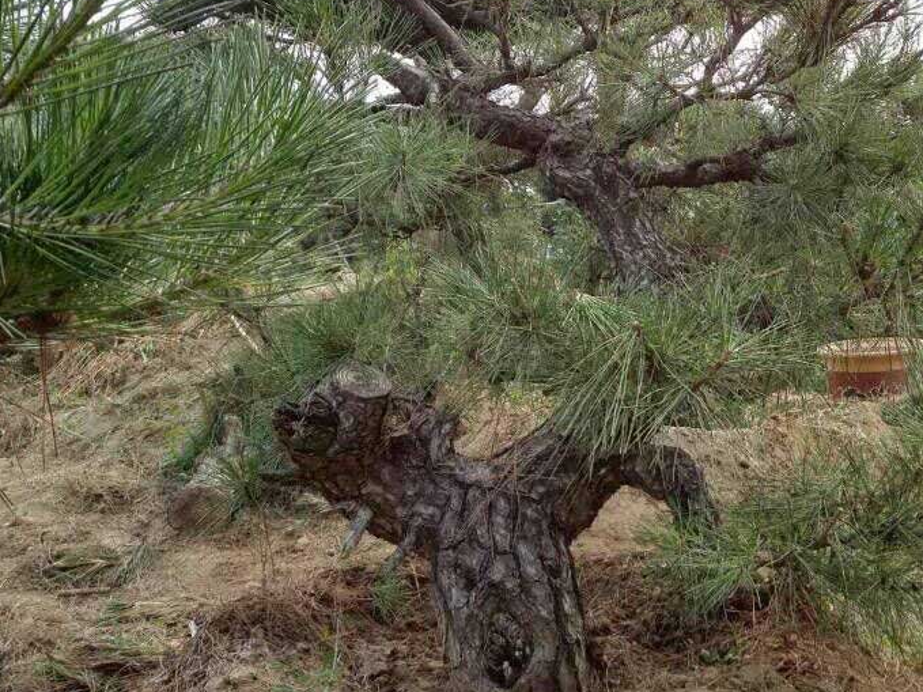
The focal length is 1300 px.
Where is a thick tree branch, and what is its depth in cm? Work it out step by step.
Pixel: (714, 166)
Opposite edges: (636, 184), (798, 140)
Apparent size = √((798 − 636)² + (184 − 140)²) = 168 px
Actual size ≈ 50.0 cm
Depth = focal length × actual size ÷ apparent size = 1300 × 50.0 ÷ 168 = 386.9 cm
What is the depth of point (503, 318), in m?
3.025
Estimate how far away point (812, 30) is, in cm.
347.9
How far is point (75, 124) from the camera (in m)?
2.229
